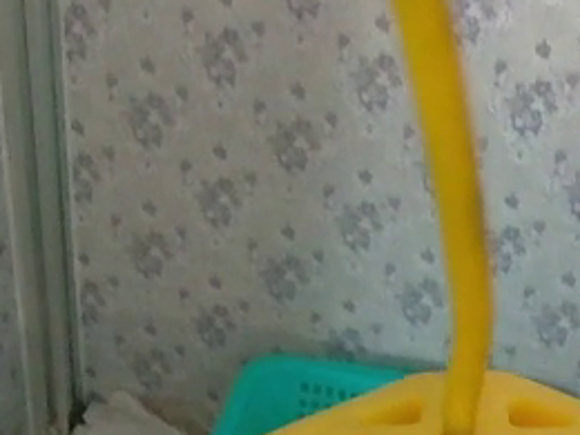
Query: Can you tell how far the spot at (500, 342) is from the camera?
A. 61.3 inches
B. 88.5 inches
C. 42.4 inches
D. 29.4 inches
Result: D.
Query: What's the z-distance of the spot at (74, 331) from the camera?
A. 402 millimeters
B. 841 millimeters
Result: B.
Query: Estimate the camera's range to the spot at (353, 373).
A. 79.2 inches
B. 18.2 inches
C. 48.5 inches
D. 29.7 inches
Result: D.
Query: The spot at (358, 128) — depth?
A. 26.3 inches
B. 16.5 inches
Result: A.
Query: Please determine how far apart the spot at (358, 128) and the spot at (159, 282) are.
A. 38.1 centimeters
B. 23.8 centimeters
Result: B.
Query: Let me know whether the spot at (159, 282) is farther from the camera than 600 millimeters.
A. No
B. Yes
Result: B.
